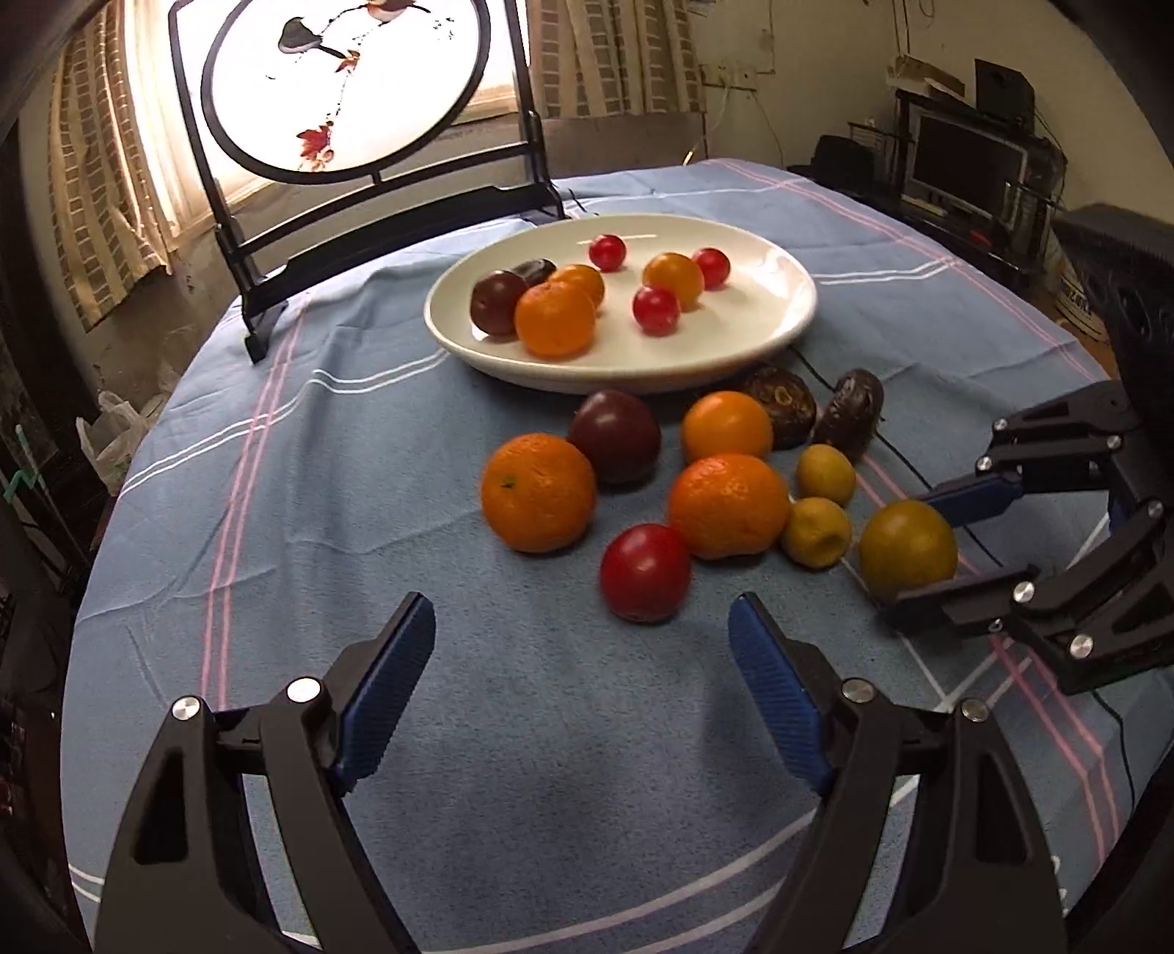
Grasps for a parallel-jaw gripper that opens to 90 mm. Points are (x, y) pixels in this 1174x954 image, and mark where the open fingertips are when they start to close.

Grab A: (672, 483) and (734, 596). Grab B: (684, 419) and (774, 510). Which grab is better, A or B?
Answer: A

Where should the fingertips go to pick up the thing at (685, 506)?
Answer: [[681, 457], [751, 622]]

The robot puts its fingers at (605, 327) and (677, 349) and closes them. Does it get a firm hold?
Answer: No

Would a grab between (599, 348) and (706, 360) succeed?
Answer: No

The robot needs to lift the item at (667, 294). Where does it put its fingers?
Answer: [[608, 322], [706, 327]]

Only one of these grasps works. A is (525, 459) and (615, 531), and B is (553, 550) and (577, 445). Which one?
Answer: A

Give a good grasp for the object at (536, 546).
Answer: [[467, 519], [621, 495]]

